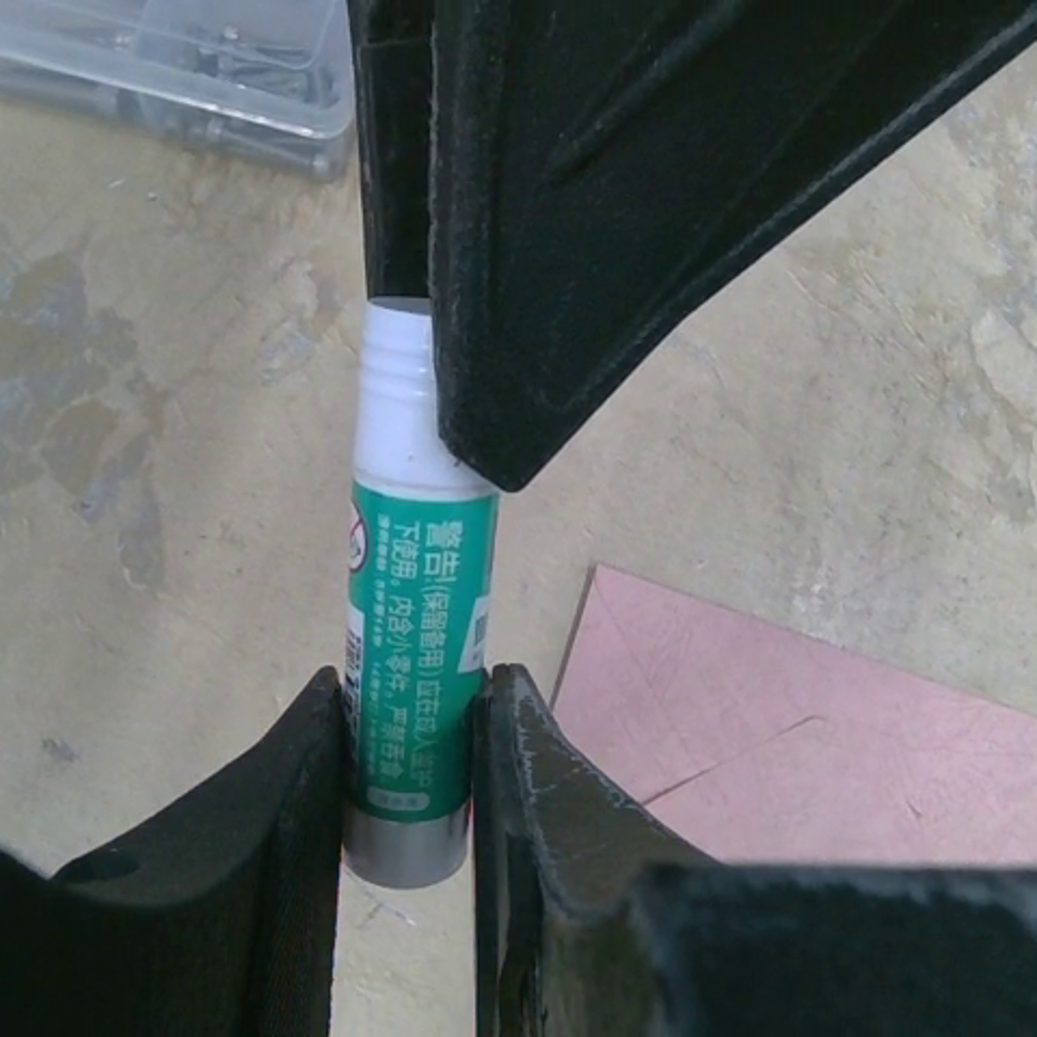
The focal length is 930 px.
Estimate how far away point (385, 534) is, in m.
0.118
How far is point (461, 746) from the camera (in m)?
0.129
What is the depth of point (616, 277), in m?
0.101
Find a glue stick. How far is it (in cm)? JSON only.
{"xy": [422, 502], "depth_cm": 11.6}
